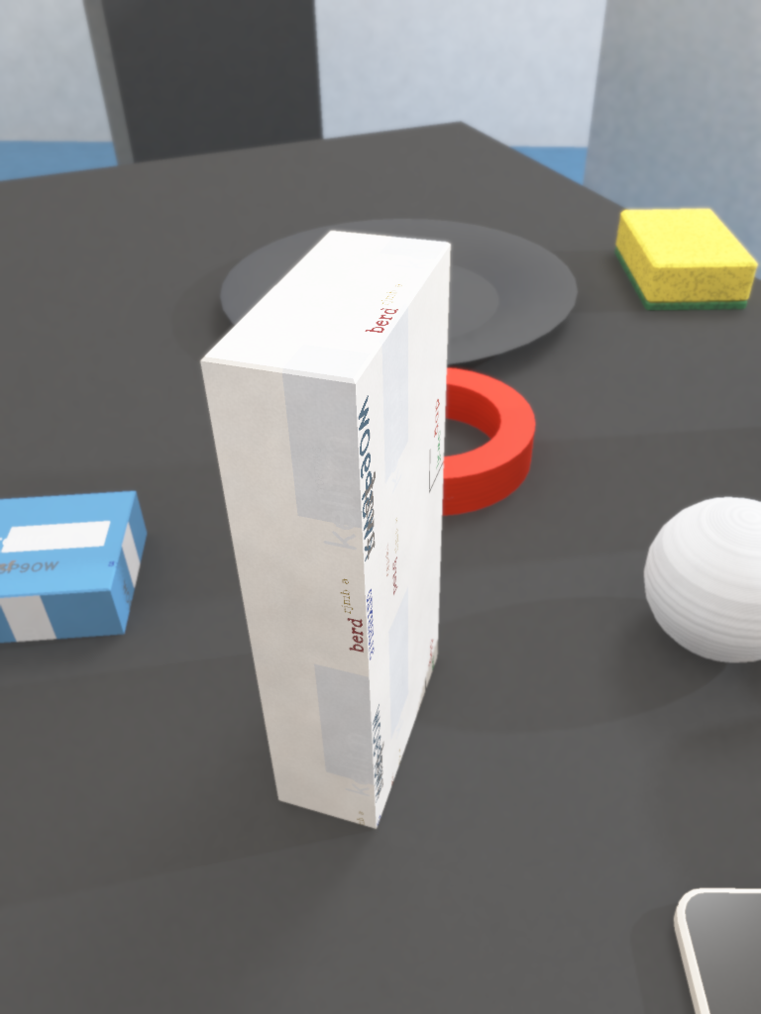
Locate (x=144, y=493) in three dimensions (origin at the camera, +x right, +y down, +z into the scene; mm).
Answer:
(-128, -7, 444)

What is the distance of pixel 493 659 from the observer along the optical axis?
0.349 metres

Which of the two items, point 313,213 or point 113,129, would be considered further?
point 113,129

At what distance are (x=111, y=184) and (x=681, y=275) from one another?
23.34 inches

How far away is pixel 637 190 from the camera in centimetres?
171.6

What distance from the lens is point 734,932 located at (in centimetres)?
25.2

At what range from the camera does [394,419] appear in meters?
0.213

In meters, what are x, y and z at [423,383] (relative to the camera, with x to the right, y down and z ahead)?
(0.012, -0.035, 0.236)

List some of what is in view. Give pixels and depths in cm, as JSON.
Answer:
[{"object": "box", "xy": [338, 506], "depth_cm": 20.0}]

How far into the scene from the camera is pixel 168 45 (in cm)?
210.6

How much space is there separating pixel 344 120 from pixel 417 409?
149.77 inches

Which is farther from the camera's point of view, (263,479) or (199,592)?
(199,592)

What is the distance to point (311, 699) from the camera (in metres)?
0.253

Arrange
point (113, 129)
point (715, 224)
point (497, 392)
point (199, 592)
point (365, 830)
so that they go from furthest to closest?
point (113, 129), point (715, 224), point (497, 392), point (199, 592), point (365, 830)

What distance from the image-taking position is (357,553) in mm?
208

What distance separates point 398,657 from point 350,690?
0.106 ft

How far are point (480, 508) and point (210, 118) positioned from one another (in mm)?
2166

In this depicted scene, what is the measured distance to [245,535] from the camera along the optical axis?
217 millimetres
